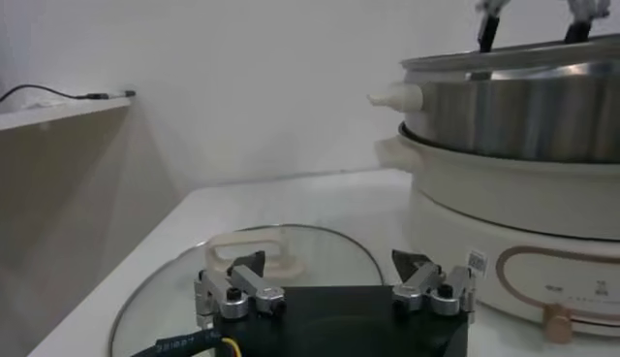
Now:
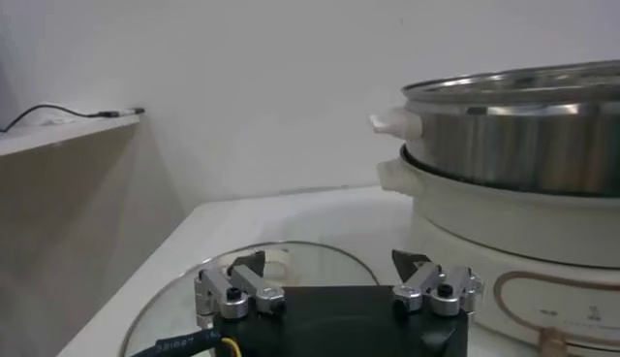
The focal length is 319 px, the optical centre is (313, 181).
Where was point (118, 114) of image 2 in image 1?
[108, 97]
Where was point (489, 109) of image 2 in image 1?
[493, 73]
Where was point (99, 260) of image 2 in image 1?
[94, 247]
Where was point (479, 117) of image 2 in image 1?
[482, 83]
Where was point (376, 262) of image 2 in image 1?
[374, 245]
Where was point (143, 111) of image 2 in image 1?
[134, 93]
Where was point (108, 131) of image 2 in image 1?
[97, 113]
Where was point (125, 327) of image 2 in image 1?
[116, 310]
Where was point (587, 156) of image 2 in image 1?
[598, 120]
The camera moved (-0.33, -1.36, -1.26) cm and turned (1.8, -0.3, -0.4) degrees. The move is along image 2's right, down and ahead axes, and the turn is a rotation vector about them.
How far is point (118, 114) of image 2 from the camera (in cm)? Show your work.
Match in image 1: (108, 97)
Lens distortion: small
With the camera's turn undone = (108, 97) rotated by (-1.8, 0.3, 0.4) degrees = (112, 106)
Disparity in y = 106 - 114 = -8 px, too small to triangulate
Estimated depth ≈ 62.5 cm
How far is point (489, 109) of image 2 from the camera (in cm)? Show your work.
Match in image 1: (493, 73)
Lens distortion: small
With the camera's turn undone = (493, 73) rotated by (-1.8, 0.3, 0.4) degrees = (494, 85)
Disparity in y = 85 - 109 = -24 px
Pixels from centre = 85 - 181 = -96 px
Depth = (focal length * move down - pixels from centre * move ahead) / disparity = (319 * (-1.36) - (-96) * (-1.26)) / (-24) = (-433.84 - 120.96) / (-24) = -554.8 / (-24) = 23.1 cm
